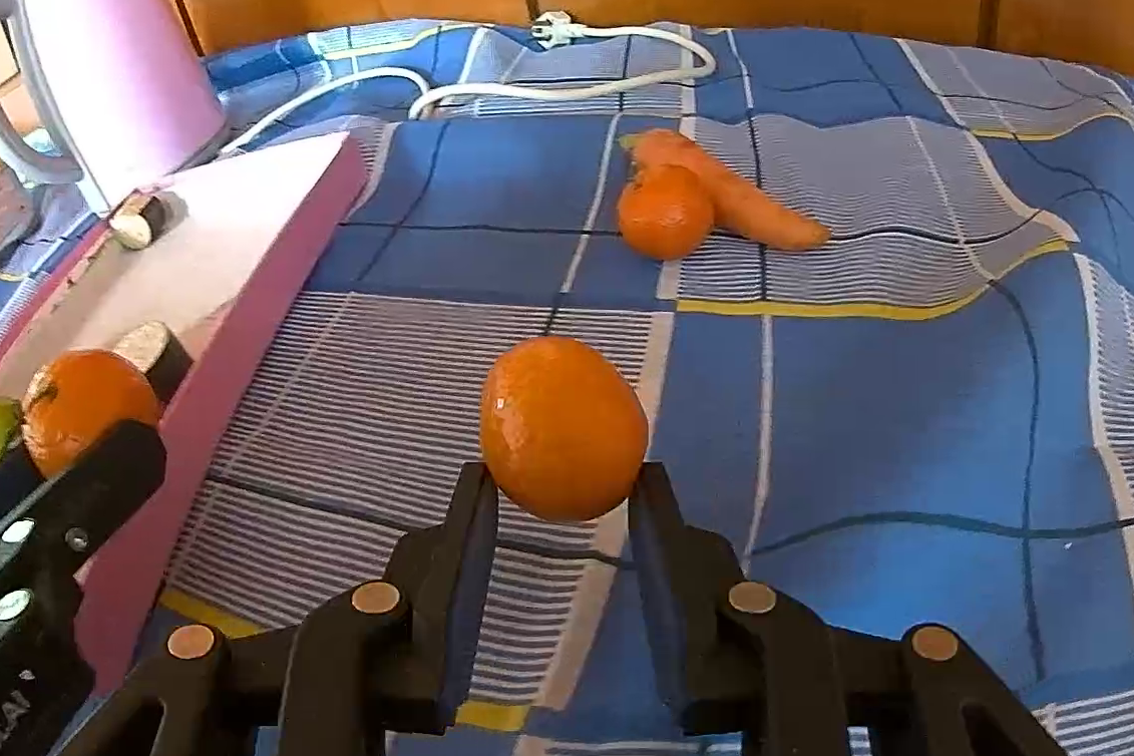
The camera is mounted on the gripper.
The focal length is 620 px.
The breadth of the smaller tangerine at (666,206) is about 1.5 inches.
The carrot at (744,210) lies at a distance from the smaller tangerine at (666,206) of about 1.4 inches.
